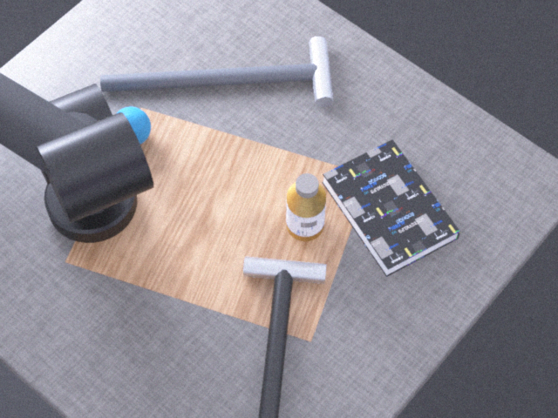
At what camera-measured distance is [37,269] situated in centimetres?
149.5

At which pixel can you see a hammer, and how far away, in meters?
[279, 319], 1.432 meters

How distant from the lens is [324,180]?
61.00 inches

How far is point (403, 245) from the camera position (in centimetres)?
148.7

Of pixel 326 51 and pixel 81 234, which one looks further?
pixel 326 51

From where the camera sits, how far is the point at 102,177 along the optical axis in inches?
47.79

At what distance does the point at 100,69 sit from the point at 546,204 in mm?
686

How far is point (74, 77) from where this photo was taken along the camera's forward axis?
164.9 centimetres

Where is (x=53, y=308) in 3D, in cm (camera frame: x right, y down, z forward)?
(-30.1, 13.3, 146.7)

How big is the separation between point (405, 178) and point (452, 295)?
179mm

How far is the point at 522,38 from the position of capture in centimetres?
273.8

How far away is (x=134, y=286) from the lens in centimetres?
148.3

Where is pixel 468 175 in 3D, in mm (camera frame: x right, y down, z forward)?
(271, -48, 1567)

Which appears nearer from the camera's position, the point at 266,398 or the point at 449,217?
the point at 266,398

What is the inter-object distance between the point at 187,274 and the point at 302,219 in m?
0.175

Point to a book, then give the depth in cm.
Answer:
(390, 207), 151.4 cm

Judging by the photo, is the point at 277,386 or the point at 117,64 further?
the point at 117,64

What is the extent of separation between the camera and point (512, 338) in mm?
2352

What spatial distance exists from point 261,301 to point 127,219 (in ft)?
0.720
